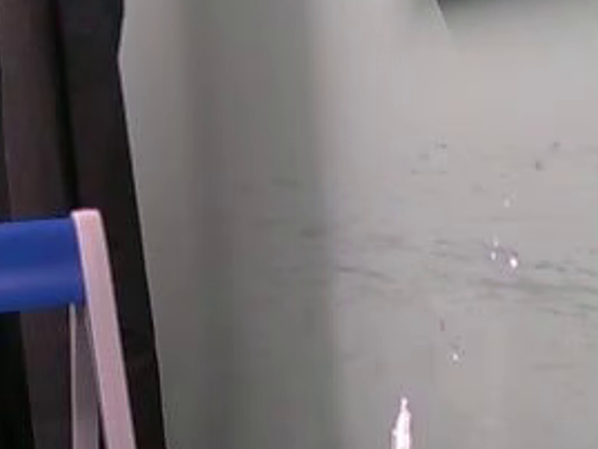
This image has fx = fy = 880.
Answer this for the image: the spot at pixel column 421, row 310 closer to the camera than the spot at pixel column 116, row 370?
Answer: No.
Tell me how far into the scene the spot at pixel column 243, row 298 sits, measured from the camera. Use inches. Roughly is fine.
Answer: 52in.
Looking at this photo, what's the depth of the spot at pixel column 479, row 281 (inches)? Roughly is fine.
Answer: 36in.
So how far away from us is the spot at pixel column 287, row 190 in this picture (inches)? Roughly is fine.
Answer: 47in.
